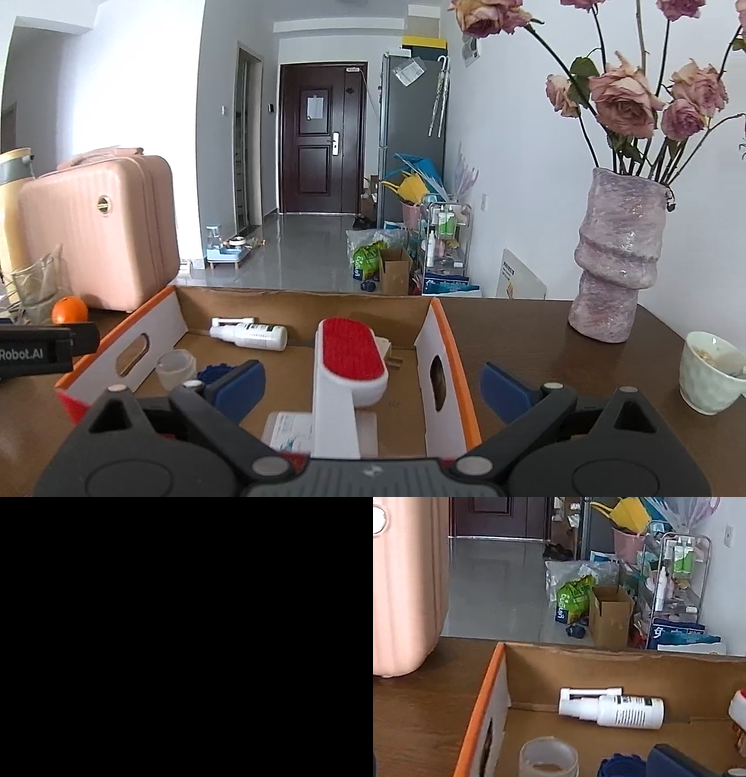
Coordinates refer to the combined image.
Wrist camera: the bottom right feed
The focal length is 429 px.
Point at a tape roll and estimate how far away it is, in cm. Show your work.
Position in the image: (548, 768)
Edges: (518, 765), (578, 769)
Apparent size = √((578 - 518)² + (769 - 765)²) = 60 px
True size ≈ 4.5 cm
Depth = focal length · true size / apparent size = 429 · 4.5 / 60 = 32.2 cm
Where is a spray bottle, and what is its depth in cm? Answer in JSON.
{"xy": [612, 709], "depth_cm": 37.8}
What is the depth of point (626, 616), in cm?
218.1
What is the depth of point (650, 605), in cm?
201.1
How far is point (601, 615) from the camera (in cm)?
219.8
